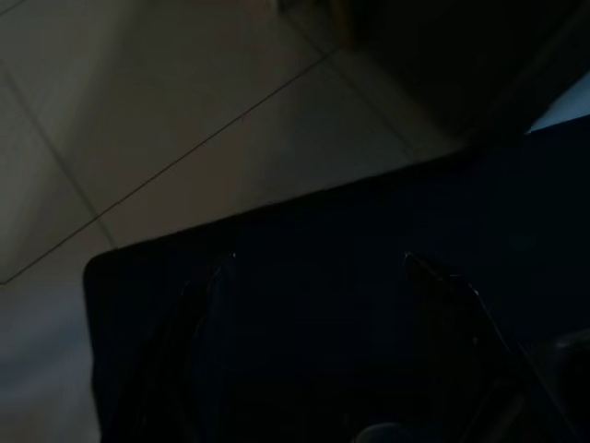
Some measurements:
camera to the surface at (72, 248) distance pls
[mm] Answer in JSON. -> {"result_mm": 793}
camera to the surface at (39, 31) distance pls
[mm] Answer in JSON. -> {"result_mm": 899}
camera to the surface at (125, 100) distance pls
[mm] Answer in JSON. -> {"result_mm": 851}
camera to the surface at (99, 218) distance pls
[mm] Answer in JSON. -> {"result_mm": 803}
